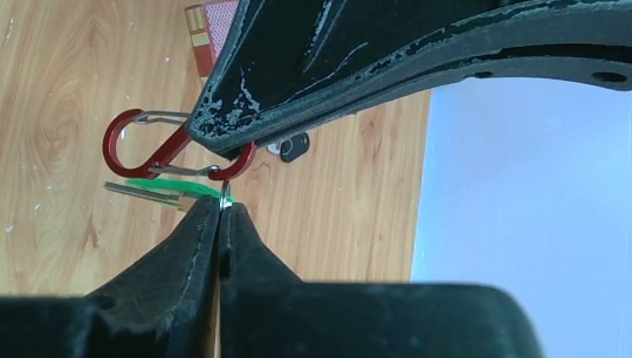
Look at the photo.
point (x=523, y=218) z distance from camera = 27 inches
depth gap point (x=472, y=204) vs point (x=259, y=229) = 10 inches
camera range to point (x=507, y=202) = 28 inches
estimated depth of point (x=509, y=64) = 6 inches
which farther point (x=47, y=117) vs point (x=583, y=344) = point (x=583, y=344)
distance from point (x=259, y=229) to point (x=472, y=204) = 14 inches
